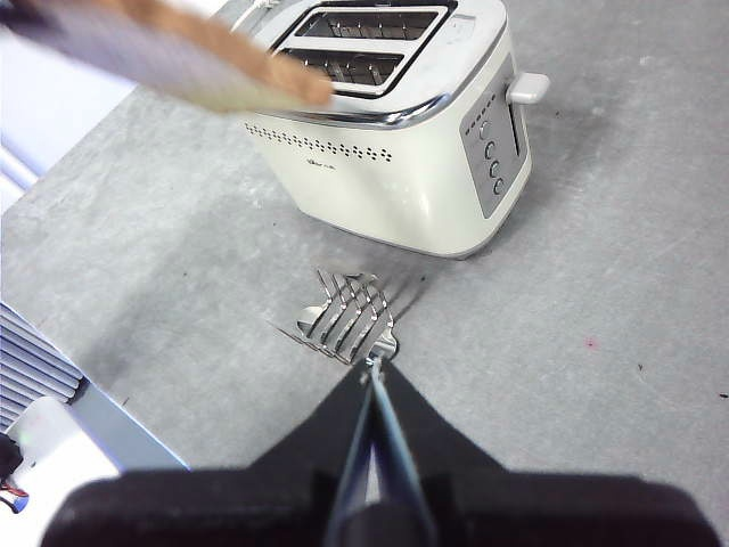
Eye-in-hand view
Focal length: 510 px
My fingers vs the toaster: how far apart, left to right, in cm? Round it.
3 to the right
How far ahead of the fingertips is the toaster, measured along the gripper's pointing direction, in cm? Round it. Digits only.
27
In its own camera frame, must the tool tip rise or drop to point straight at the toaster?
up
